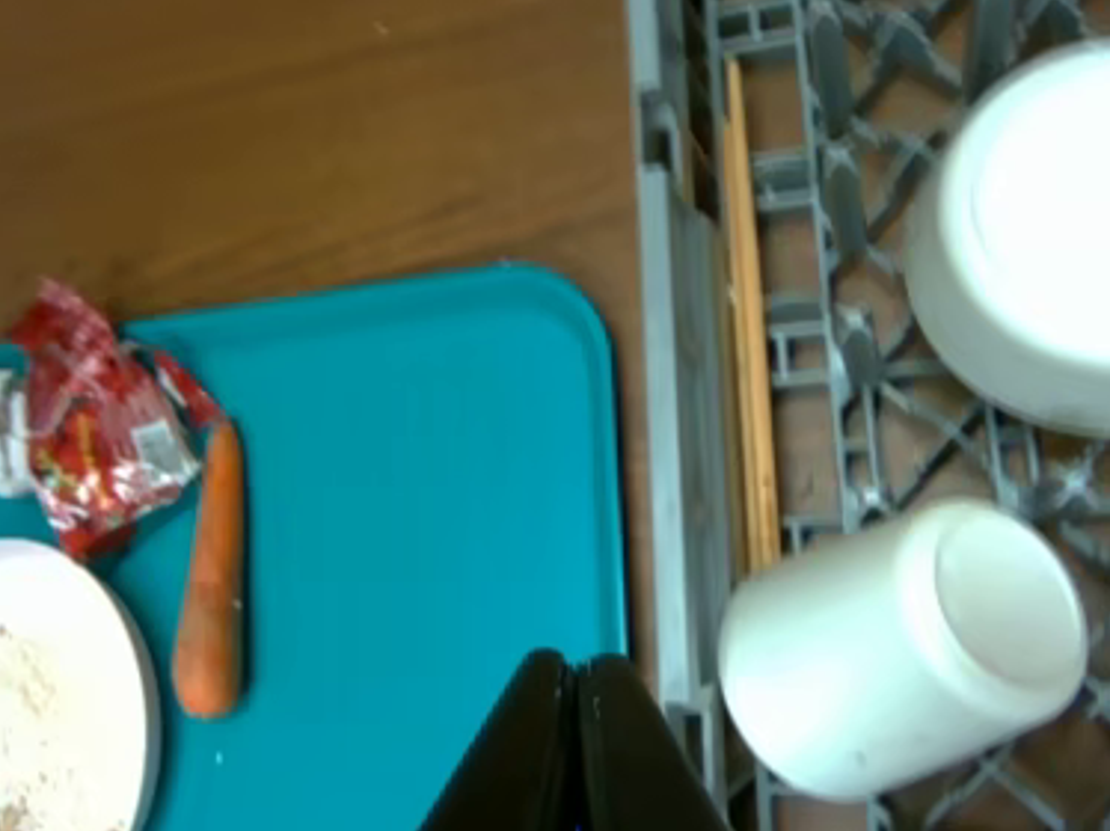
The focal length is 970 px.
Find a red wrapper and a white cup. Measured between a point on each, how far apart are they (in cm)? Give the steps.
Red wrapper: pixel (111, 446), depth ≈ 44.6 cm
White cup: pixel (909, 636), depth ≈ 23.2 cm
Gap across the image ≈ 29.7 cm
Depth gap = 44.6 − 23.2 = 21.4 cm
Total distance = √(gap across the image² + depth gap²) = √(29.7² + 21.4²) = 36.6 cm
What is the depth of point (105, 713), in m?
0.430
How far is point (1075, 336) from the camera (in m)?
0.259
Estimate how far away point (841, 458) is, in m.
0.346
